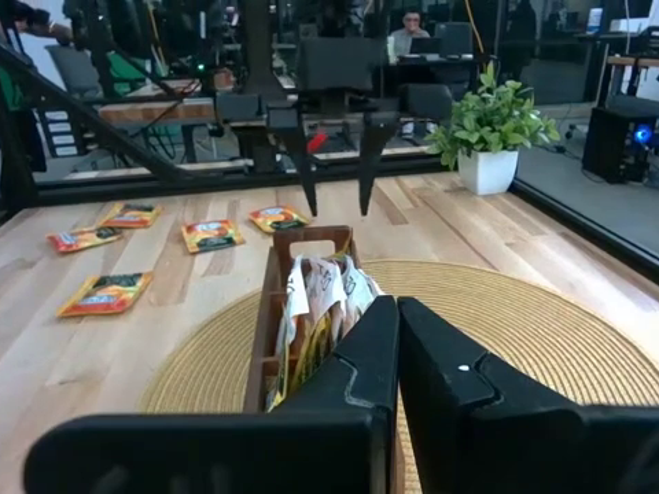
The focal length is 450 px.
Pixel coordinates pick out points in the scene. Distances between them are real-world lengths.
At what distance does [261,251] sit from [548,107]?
3947 millimetres

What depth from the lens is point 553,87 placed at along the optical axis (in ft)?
11.96

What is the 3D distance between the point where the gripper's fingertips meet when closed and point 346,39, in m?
0.25

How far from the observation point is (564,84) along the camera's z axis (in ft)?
11.91

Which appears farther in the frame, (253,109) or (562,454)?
(253,109)

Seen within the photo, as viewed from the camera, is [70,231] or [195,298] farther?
[70,231]

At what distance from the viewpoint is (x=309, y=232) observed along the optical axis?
0.40 metres

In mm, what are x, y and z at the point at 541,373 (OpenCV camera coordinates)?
(151, 90, 305)

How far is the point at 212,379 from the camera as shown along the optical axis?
1.084 feet

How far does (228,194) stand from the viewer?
723mm

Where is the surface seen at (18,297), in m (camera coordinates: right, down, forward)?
(-0.304, 0.049, 0.458)

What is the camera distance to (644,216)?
94.74 inches

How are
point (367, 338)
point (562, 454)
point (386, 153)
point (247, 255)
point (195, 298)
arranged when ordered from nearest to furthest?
1. point (562, 454)
2. point (367, 338)
3. point (195, 298)
4. point (247, 255)
5. point (386, 153)

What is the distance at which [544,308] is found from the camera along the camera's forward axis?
37.9cm

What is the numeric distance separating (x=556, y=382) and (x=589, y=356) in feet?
0.14

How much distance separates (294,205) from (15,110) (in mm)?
426

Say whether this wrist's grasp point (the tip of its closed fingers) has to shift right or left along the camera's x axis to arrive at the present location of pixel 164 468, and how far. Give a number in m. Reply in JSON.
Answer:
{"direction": "left", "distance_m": 0.031}

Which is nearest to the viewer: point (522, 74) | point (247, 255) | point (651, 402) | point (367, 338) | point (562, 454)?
point (562, 454)

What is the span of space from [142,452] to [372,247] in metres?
0.49

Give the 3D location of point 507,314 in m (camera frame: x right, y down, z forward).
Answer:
(0.153, 0.058, 0.373)

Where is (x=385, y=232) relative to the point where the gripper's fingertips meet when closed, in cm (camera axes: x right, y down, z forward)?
(5.1, -3.7, 44.4)

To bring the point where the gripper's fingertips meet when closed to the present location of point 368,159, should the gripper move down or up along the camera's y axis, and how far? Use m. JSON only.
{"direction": "up", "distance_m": 0.090}

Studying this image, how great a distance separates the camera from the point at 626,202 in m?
2.62

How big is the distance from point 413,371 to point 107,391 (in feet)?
1.00

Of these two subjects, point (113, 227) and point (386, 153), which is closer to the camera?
point (113, 227)

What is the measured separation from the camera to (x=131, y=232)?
59.9 cm

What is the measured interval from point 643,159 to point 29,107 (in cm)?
342.9
